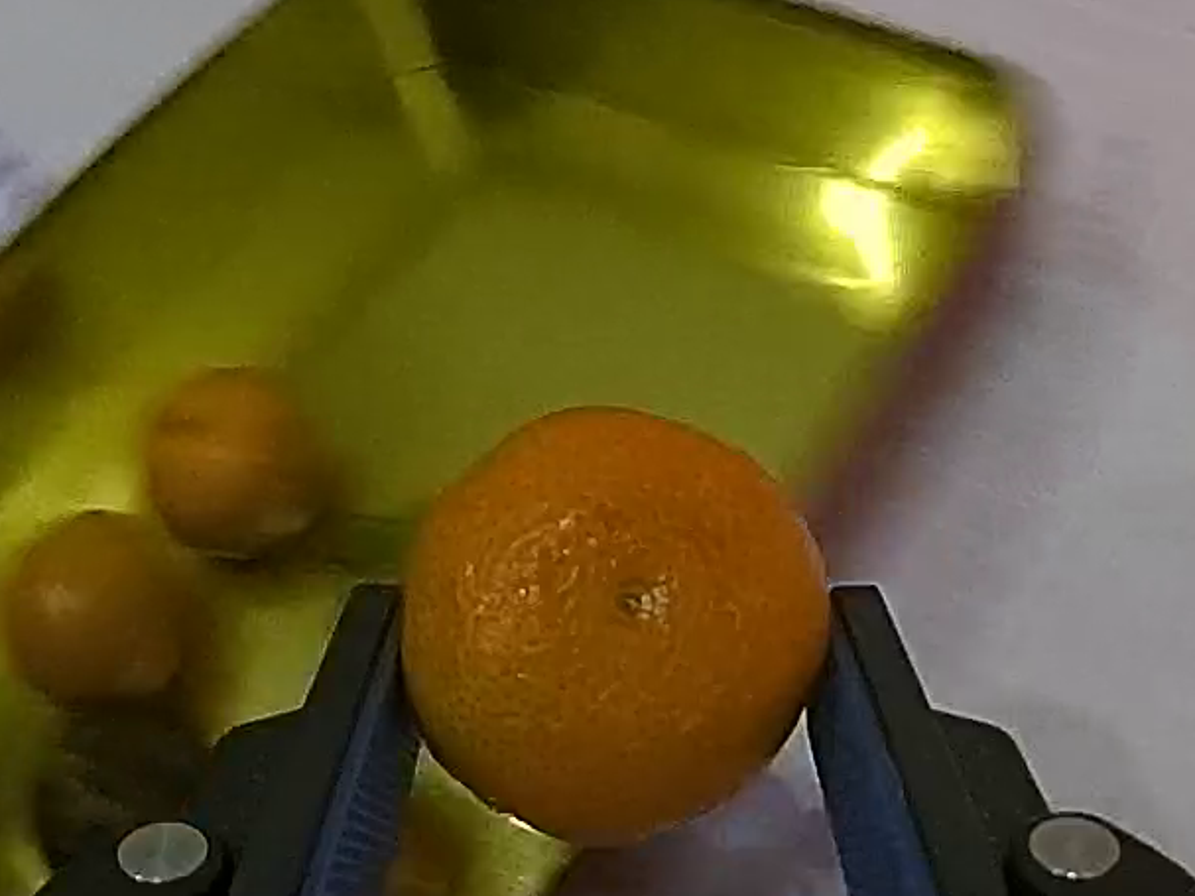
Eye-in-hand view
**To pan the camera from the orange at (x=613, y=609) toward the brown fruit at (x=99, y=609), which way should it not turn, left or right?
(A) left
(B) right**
B

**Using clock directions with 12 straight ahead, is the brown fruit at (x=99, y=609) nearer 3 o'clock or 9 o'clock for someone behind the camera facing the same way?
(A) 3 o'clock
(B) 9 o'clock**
B

